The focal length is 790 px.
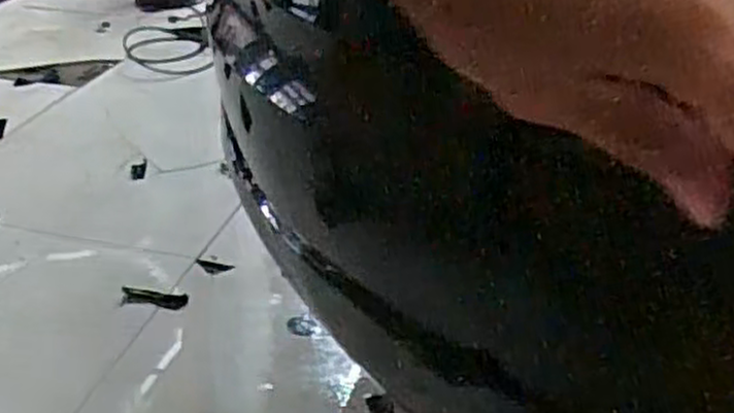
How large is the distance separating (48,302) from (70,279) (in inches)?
2.19

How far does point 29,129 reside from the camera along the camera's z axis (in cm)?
161.1

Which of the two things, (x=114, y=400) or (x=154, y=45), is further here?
(x=154, y=45)

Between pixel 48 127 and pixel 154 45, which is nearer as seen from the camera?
pixel 48 127

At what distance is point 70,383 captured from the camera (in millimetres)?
973

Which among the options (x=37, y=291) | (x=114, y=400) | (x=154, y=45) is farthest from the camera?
(x=154, y=45)

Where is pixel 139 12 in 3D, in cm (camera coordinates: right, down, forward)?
(-70.0, -59.3, 233.7)

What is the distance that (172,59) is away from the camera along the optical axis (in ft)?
6.636

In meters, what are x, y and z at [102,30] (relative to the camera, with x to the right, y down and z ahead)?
(-0.743, -0.493, 2.129)

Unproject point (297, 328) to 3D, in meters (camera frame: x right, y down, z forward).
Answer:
(-0.100, 0.167, 1.098)

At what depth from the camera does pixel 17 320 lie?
105.9 centimetres

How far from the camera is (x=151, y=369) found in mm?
1013

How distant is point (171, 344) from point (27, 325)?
0.202 meters

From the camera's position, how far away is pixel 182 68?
1.987 meters

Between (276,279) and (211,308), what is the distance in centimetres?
10.7

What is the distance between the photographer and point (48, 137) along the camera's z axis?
1580 millimetres

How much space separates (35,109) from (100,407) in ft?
3.204

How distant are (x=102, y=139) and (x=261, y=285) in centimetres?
59.2

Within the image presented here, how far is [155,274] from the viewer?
1.173 m

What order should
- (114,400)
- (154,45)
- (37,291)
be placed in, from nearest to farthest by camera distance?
(114,400)
(37,291)
(154,45)

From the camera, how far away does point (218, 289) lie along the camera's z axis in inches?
46.19

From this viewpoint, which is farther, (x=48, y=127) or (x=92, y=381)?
(x=48, y=127)

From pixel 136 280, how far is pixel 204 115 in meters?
0.550
